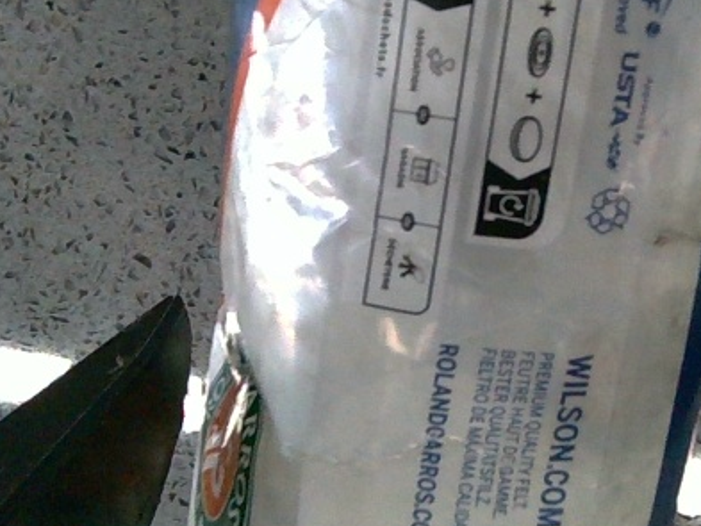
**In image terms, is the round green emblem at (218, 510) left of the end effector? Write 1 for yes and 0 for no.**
1

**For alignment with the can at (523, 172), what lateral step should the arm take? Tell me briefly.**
Maybe 0.3 centimetres right.

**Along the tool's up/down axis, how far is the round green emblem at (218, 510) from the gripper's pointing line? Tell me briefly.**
Estimate: 1.0 centimetres down.

